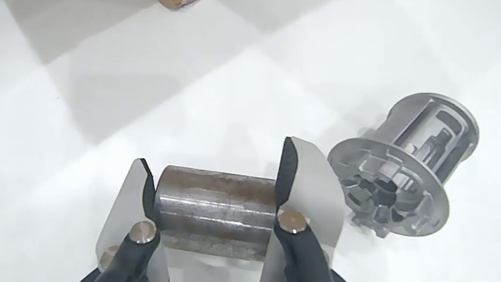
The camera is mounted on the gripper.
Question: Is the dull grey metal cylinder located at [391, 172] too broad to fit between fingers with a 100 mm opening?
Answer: No.

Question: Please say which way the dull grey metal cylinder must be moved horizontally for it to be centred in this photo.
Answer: left

